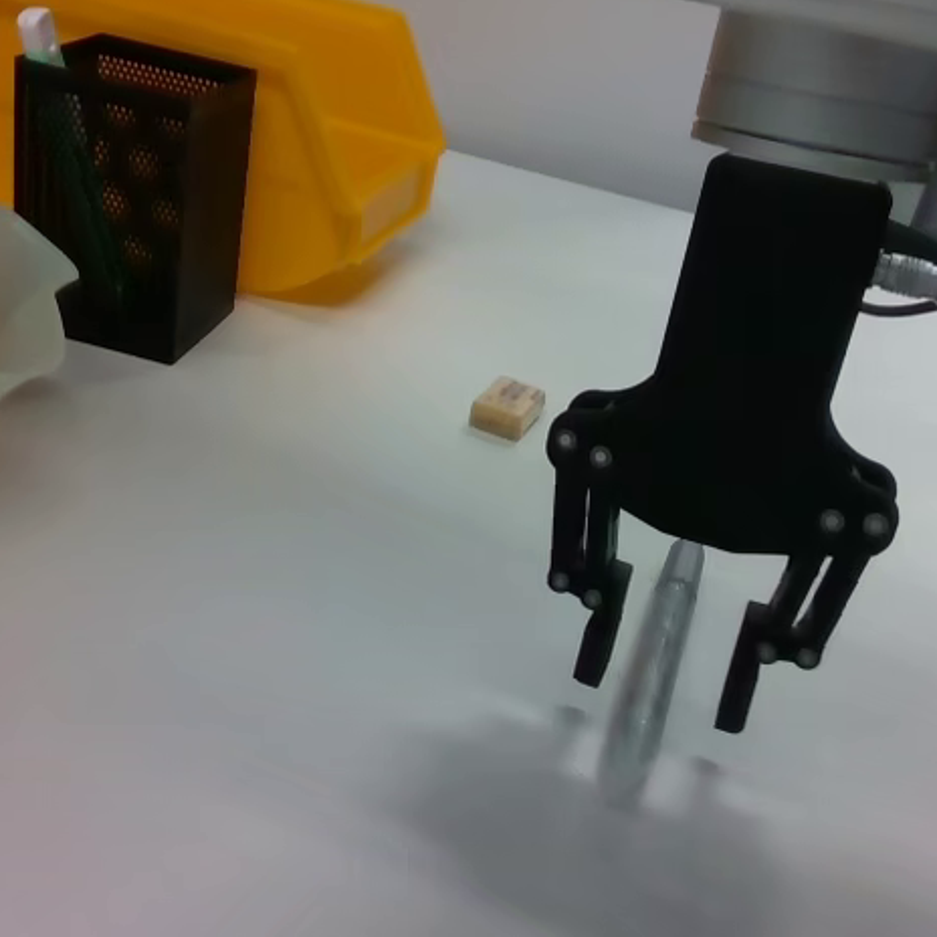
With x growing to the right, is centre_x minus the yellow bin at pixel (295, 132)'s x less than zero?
No.
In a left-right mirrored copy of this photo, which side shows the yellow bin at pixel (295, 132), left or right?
Right.
